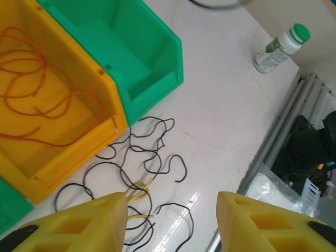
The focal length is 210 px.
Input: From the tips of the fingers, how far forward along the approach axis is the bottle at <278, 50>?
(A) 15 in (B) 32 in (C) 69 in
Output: A
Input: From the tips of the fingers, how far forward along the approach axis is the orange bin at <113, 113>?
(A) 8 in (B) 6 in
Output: B
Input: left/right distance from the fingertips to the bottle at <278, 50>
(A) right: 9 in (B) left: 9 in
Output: A
